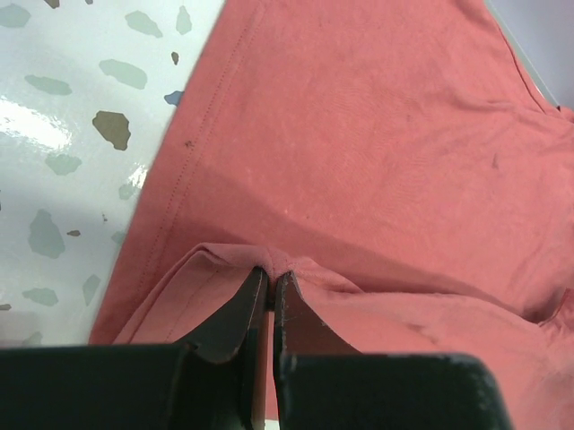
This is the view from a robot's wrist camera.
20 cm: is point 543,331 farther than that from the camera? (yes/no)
yes
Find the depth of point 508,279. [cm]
36.7 cm
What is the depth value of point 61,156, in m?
0.158 m
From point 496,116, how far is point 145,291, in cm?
33.2 cm
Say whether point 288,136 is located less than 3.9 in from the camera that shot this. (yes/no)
no
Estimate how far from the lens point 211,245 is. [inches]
7.5 in
